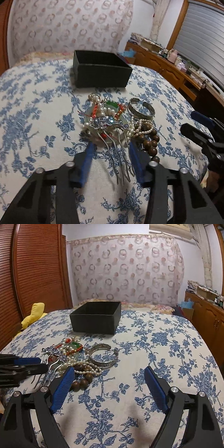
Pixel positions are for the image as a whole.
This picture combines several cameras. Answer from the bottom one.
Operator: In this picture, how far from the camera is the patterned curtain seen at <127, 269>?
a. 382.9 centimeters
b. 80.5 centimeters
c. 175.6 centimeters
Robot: c. 175.6 centimeters
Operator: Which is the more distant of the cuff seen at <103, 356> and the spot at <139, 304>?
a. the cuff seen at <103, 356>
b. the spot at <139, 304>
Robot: b. the spot at <139, 304>
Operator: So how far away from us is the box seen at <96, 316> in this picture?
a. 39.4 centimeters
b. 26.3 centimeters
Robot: b. 26.3 centimeters
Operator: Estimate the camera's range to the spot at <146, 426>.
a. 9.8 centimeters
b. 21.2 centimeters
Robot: a. 9.8 centimeters
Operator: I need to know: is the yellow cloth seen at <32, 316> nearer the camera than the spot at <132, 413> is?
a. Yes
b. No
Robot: b. No
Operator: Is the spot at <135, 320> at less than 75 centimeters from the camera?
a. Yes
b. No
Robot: a. Yes
